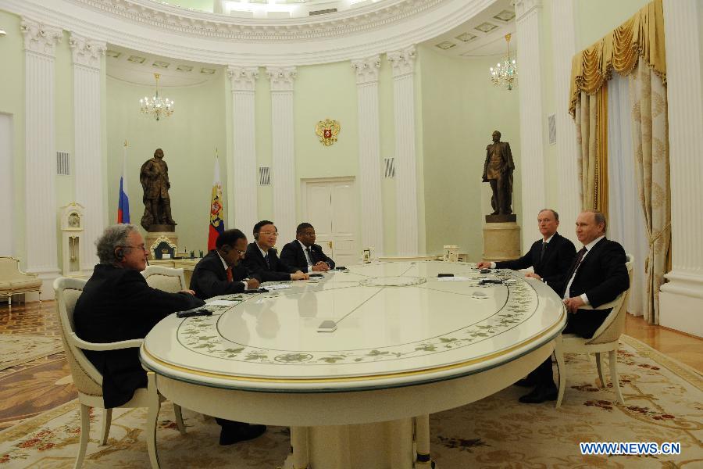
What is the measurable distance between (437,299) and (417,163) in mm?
8481

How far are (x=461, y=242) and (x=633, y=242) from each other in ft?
18.2

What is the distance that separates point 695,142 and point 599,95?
205cm

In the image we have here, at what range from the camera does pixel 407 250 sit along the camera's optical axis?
10883mm

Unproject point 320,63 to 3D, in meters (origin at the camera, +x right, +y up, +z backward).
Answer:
(-0.78, 4.33, -11.65)

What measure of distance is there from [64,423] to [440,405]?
273cm

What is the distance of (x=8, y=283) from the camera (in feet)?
25.9

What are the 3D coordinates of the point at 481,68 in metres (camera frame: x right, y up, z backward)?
(3.27, 4.17, -11.55)

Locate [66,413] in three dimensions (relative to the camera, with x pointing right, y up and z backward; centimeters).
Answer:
(-195, -123, -314)

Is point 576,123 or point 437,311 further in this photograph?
point 576,123

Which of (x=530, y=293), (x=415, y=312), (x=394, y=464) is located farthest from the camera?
(x=530, y=293)

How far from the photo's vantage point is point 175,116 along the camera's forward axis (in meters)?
12.7

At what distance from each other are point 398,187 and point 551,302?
8522mm

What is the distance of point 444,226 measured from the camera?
442 inches

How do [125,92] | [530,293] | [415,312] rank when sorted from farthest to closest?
[125,92], [530,293], [415,312]

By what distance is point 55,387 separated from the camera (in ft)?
12.2

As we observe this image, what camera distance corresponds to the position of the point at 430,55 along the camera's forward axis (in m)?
11.0

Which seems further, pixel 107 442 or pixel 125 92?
pixel 125 92

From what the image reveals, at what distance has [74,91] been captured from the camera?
9617 millimetres

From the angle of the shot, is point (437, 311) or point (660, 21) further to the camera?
point (660, 21)

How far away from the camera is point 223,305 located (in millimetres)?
2752

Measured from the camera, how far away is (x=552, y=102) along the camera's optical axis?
25.6 ft

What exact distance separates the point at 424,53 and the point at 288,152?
4.06 metres
